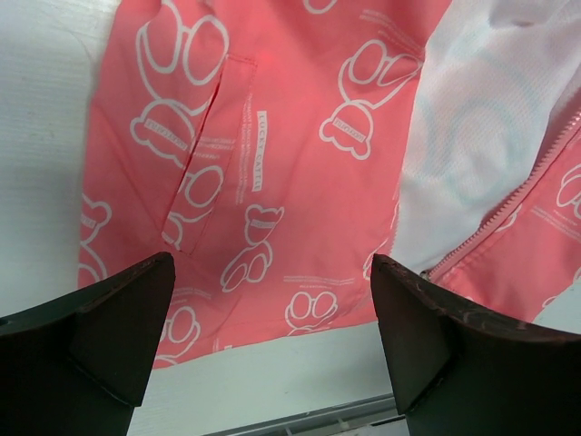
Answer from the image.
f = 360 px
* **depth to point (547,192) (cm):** 25.8
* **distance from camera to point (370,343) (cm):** 34.5
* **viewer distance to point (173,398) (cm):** 27.7
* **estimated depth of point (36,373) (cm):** 6.8
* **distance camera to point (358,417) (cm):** 40.0
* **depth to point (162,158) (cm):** 17.6
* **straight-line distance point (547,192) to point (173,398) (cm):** 32.3
